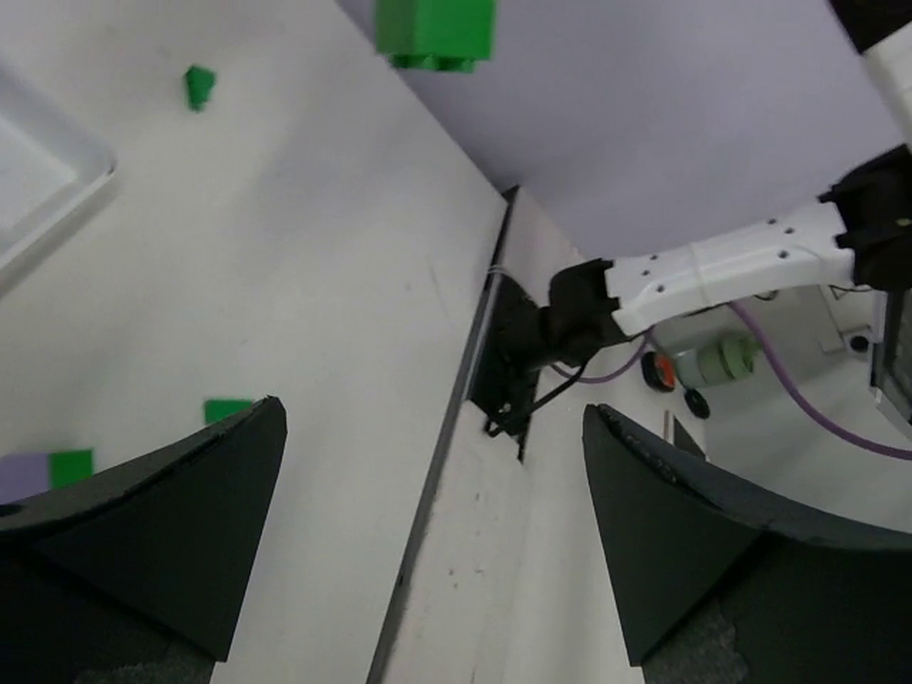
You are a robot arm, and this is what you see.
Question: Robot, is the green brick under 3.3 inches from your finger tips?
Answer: No.

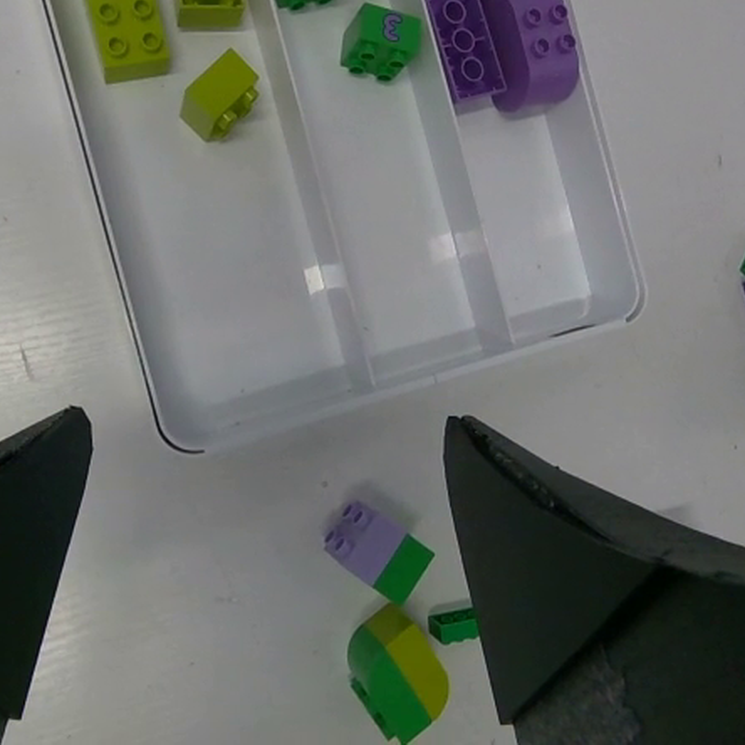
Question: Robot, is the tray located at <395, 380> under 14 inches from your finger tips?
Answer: Yes.

